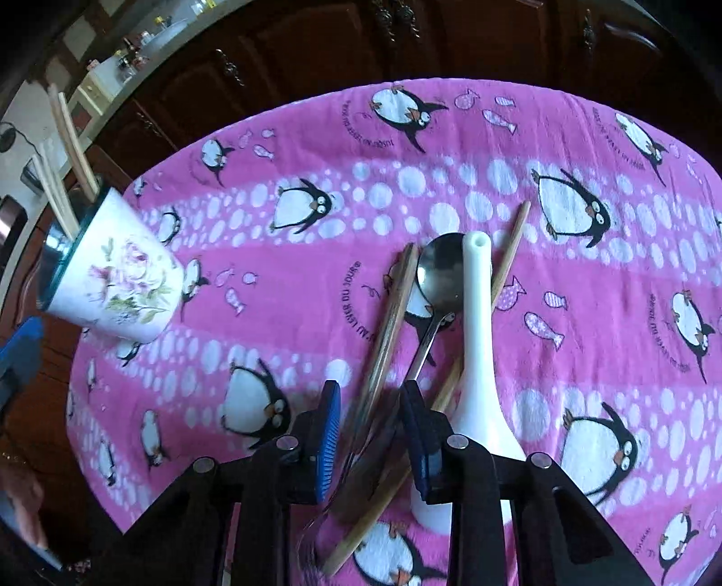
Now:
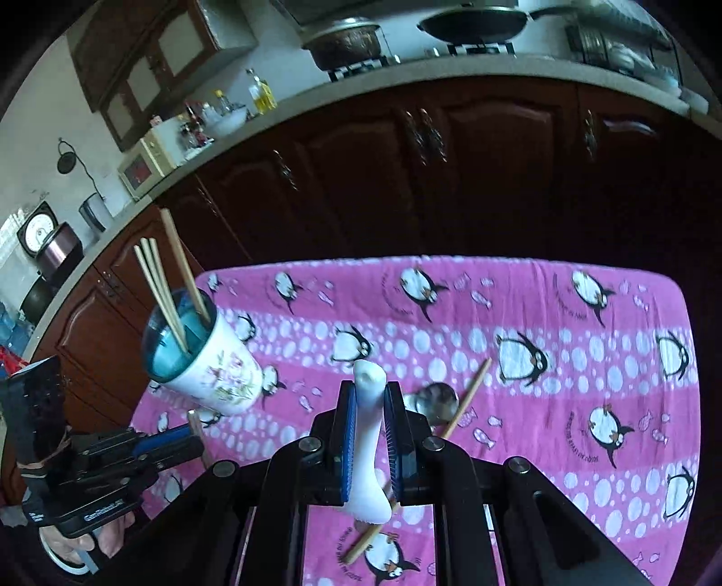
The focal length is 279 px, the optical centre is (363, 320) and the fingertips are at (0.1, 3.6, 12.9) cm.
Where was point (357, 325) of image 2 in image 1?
[309, 176]
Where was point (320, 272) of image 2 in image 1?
[256, 123]
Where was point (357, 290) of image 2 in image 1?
[306, 127]
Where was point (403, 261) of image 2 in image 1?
[374, 87]
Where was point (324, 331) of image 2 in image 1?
[262, 195]
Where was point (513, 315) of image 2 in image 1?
[550, 146]
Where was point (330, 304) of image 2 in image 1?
[269, 157]
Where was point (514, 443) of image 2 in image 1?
[589, 335]
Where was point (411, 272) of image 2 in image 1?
[387, 93]
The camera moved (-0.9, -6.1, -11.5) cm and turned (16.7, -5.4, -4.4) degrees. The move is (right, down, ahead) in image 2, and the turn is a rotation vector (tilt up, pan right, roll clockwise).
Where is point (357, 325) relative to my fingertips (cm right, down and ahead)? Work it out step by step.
In image 1: (309, 176)
Lens distortion: too large to triangulate
Estimated depth: about 34.0 cm
Right of the camera = (x - centre x) * depth / focal length = (357 - 363) * 34.0 / 279 = -0.7 cm
Down from the camera = (y - centre y) * depth / focal length = (325 - 320) * 34.0 / 279 = 0.6 cm
From the fingertips = (right, down, depth) - fingertips = (-0.7, 0.6, 34.0) - (0.1, 3.6, 12.9) = (-0.8, -3.0, 21.1) cm
Would the fingertips close on that exact spot? no
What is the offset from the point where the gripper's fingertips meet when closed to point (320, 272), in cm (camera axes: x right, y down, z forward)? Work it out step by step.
In image 1: (256, 123)
Lens distortion: too large to triangulate
Estimated depth: about 36.6 cm
Right of the camera: about -5.8 cm
Down from the camera: about -6.4 cm
From the fingertips = (right, down, depth) - fingertips = (-5.8, -6.4, 36.6) - (0.1, 3.6, 12.9) = (-5.9, -10.0, 23.7) cm
Would the fingertips close on that exact spot? no
